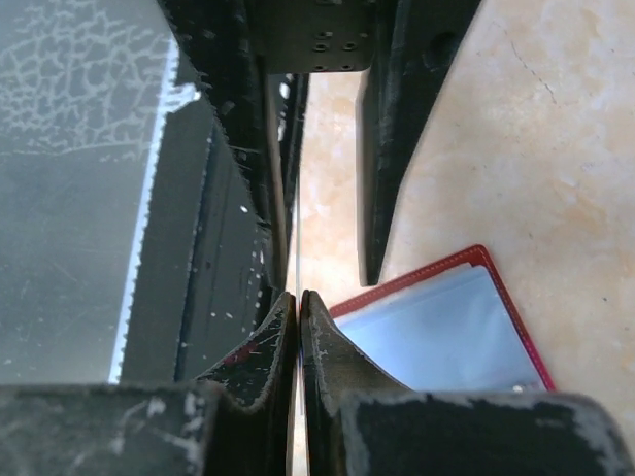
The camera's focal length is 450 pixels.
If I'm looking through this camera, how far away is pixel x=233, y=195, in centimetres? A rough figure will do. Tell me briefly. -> The camera sees pixel x=233, y=195 at a depth of 34 cm.
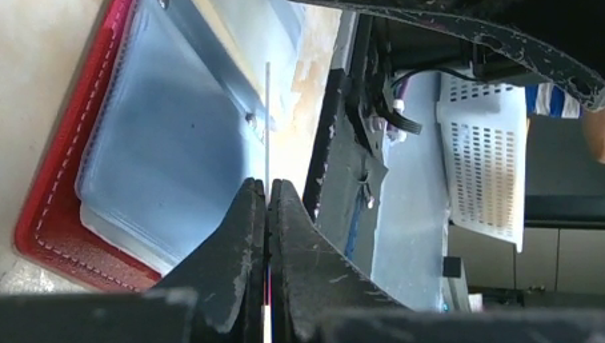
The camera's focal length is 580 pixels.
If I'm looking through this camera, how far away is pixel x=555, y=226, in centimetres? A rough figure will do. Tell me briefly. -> The camera sees pixel x=555, y=226 at a depth of 471 cm.
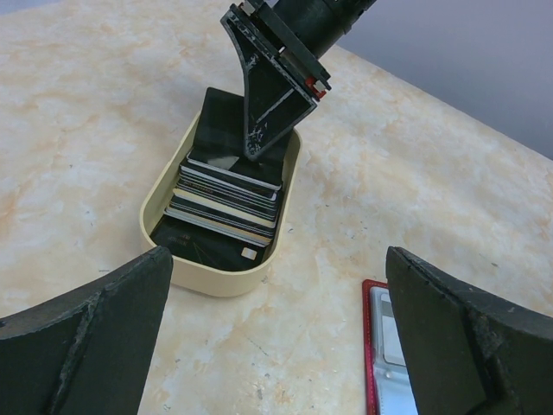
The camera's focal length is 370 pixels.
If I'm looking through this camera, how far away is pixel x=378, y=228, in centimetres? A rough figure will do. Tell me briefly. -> The camera sees pixel x=378, y=228 at a depth of 37 cm.
